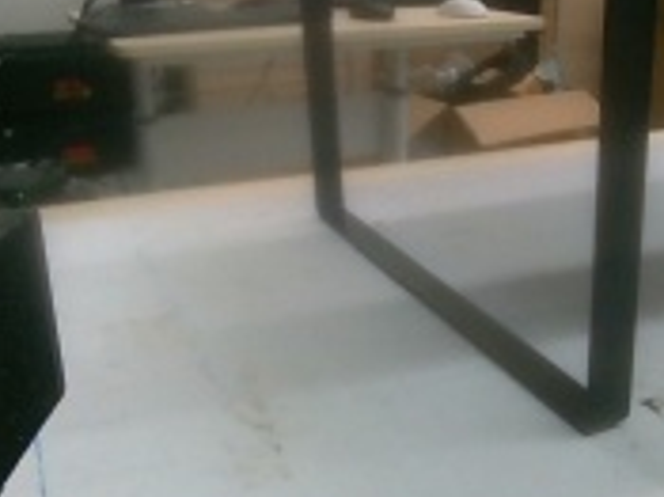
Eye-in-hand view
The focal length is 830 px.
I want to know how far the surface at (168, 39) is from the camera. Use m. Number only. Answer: 1.28
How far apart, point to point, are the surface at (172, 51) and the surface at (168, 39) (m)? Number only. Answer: 0.04
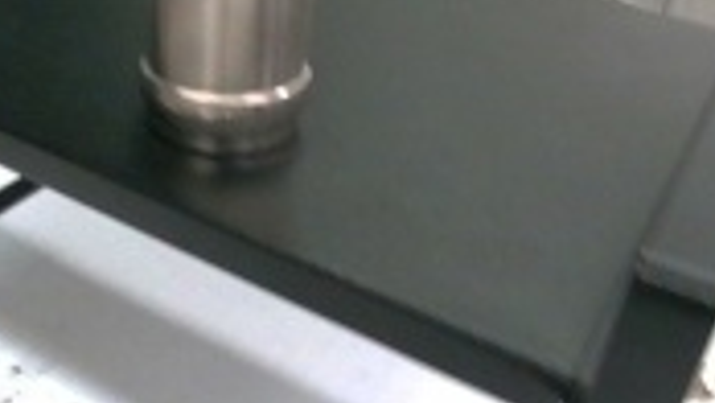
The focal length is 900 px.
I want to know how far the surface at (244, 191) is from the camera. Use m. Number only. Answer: 0.21
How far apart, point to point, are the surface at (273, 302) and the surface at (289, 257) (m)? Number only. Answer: 0.21
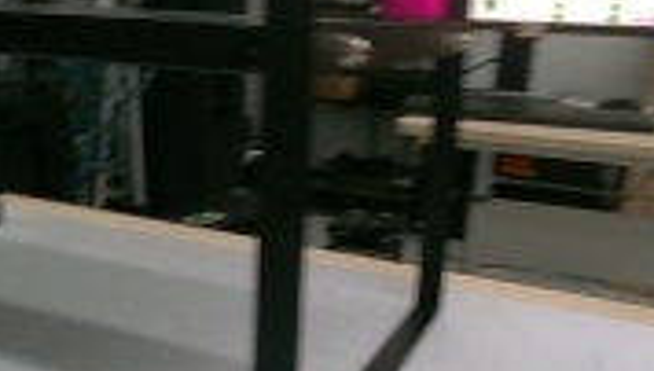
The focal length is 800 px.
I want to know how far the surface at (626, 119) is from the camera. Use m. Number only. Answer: 1.41
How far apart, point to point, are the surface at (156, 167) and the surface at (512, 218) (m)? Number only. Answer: 1.27
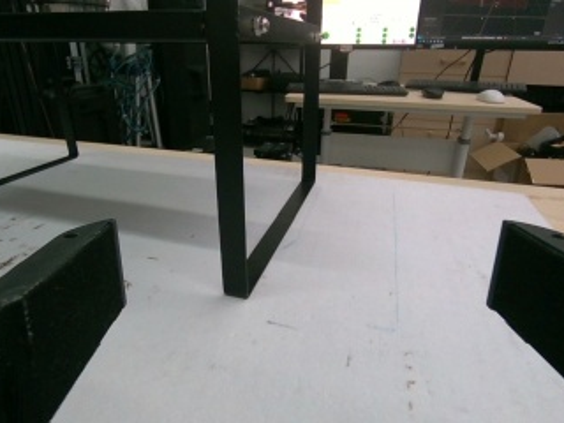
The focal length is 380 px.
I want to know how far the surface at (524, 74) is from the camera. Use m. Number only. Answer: 2.03
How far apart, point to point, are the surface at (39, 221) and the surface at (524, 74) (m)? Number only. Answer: 2.38
